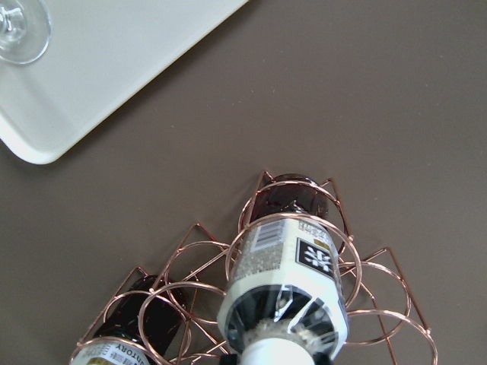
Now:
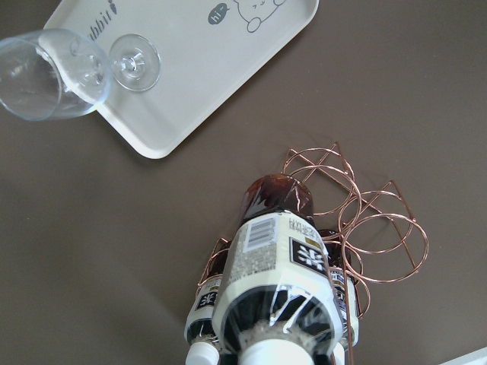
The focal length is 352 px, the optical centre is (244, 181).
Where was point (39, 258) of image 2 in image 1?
out of view
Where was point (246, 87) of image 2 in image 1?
[173, 74]
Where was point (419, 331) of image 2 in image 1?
out of view
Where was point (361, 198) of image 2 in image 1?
hidden
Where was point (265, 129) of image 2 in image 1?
[196, 138]
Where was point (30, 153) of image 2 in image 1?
out of view
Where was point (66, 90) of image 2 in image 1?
out of view
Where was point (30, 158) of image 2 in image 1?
out of view
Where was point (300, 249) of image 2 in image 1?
moved
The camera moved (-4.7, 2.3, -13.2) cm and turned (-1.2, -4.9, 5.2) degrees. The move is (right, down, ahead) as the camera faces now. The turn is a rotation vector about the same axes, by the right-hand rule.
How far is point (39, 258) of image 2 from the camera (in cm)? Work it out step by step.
Match in image 1: out of view, so can't triangulate
Depth ≈ 61.1 cm
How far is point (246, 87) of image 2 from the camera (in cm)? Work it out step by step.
Match in image 1: (173, 74)
Lens distortion: small
With the camera's turn undone = (173, 74) rotated by (1.2, 4.9, -5.2) degrees = (194, 73)
Parallax in x = 194 - 246 = -52 px
Pixels from centre = 194 - 244 = -50 px
Depth = (focal length × move right - pixels from centre × move ahead) / parallax = (352 × (-4.7) - (-50) × (-13.2)) / (-52) = (-1654.4 - 660) / (-52) = -2314.4 / (-52) = 44.5 cm
